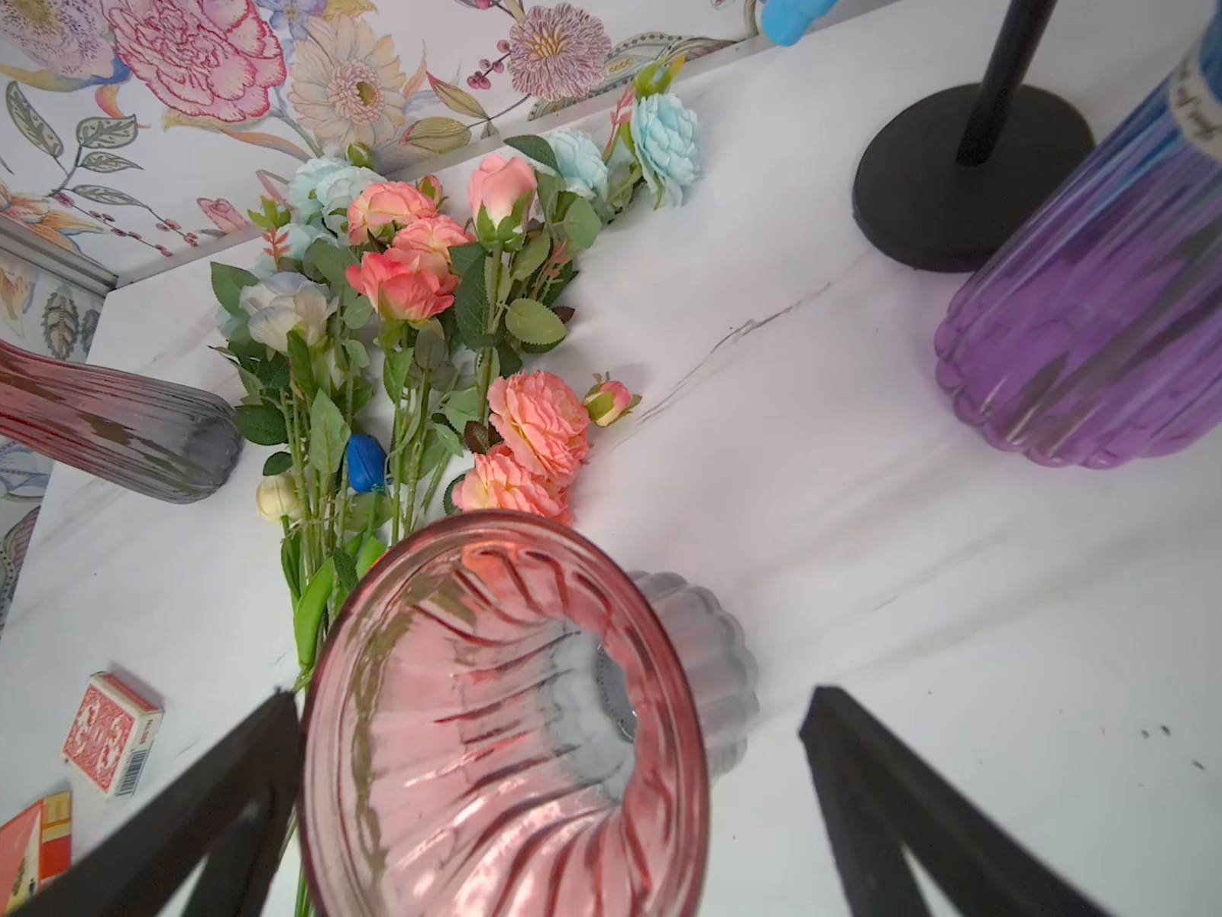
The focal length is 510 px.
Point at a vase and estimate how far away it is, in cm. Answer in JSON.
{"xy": [142, 431], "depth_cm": 43.9}
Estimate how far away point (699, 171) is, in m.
0.382
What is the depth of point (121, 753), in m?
0.429
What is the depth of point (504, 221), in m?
0.365
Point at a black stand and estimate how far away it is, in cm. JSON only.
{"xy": [946, 189], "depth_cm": 29.5}
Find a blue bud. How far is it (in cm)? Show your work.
Position in the image: (366, 453)
Edge pixels: (366, 435), (366, 492)
Size in pixels = 492 − 435 = 57 px
Real size ≈ 4.2 cm
Depth = focal length × real size / size in pixels = 510 × 4.2 / 57 = 37.6 cm
